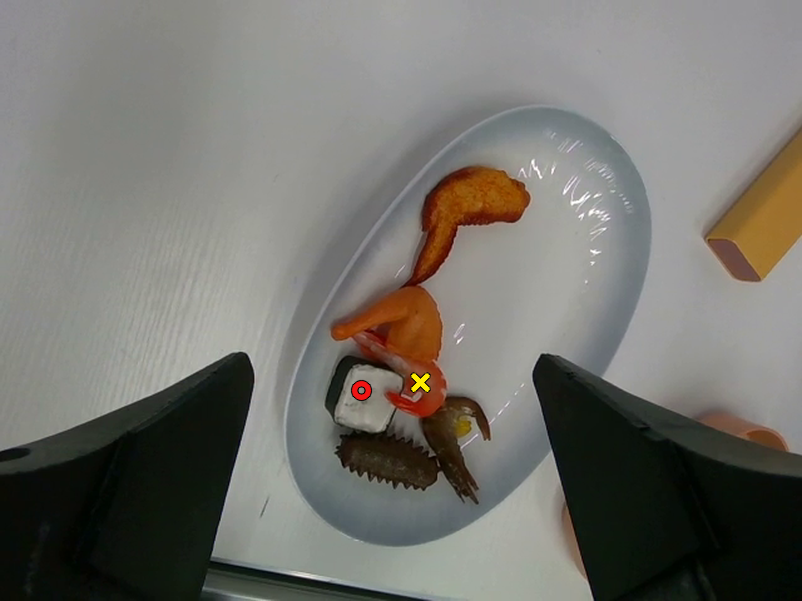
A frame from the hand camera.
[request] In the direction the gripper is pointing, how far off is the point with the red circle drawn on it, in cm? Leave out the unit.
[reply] 7.4
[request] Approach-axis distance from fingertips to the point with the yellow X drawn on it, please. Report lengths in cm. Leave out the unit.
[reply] 8.6
